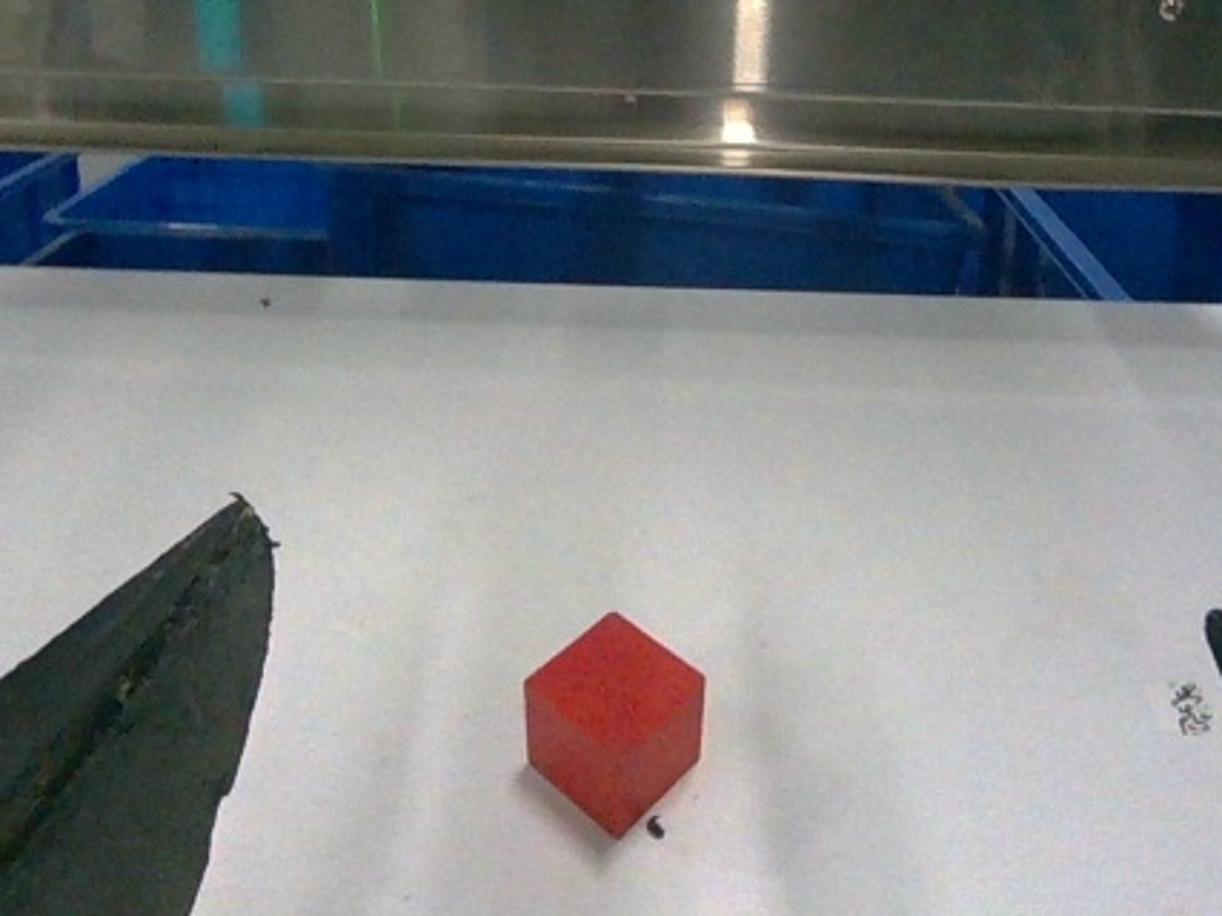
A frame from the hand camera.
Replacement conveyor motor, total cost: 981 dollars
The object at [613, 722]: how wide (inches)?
~1.8 in
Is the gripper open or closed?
The gripper is open.
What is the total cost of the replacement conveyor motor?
The replacement conveyor motor costs 981 dollars in total.
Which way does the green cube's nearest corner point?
The cube is red, not green.
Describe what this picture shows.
A red cube sits on a white surface between dark gripper fingertips, with blue plastic bins in the background.
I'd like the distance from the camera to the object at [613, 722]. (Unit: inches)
~11.4 in
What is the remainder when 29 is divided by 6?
The remainder is 5.
